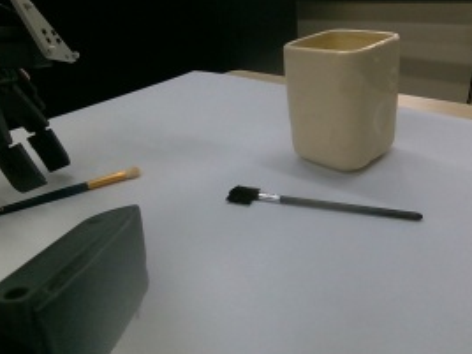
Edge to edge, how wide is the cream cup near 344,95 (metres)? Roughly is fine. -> Around 0.10 m
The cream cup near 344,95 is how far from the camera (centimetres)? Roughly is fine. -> Around 31 cm
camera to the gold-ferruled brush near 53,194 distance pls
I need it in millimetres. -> Around 360 mm
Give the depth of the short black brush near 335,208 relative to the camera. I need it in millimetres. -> Around 309 mm
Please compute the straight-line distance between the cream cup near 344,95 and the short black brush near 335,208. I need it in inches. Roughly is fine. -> Around 4 in
